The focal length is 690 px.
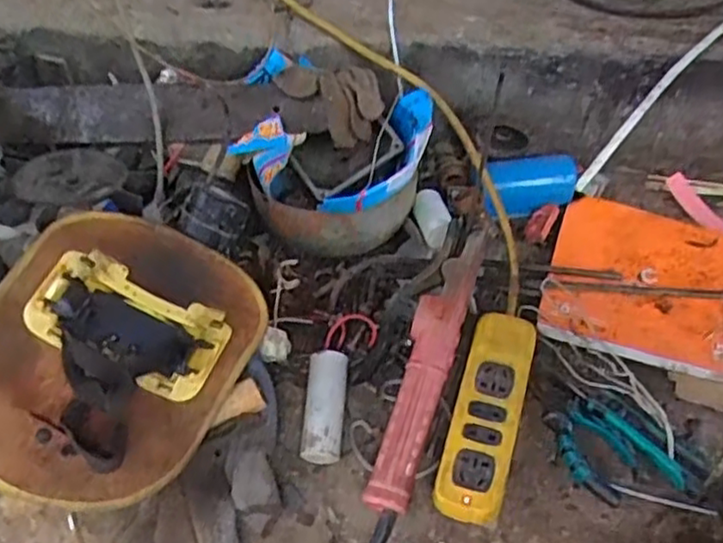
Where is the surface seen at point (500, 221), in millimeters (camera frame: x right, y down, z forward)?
(147, -52, 718)

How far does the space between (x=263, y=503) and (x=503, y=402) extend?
0.721ft

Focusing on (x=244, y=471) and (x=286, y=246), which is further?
(x=286, y=246)

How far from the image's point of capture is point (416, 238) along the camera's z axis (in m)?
0.742

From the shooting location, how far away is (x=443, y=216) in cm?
71.5

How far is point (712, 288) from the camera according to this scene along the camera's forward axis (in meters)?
0.705

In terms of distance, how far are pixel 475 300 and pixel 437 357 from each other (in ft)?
0.358

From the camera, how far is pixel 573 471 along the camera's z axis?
58.7cm

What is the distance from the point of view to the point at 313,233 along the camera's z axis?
26.76 inches

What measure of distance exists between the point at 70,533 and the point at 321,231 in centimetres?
34.1

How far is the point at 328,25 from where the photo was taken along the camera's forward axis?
0.741 meters

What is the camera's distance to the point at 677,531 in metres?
0.557

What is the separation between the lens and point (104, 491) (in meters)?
0.522

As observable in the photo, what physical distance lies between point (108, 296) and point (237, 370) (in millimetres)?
134

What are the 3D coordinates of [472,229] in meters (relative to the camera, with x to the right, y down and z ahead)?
(0.109, -0.041, 0.668)

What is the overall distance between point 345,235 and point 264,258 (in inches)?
3.83

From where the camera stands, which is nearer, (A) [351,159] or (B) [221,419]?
(B) [221,419]

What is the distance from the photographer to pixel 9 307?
0.577m

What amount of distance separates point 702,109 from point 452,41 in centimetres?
27.5

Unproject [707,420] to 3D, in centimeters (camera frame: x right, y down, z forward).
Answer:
(32.1, 13.8, 61.6)

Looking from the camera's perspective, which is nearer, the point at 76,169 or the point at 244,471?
the point at 244,471
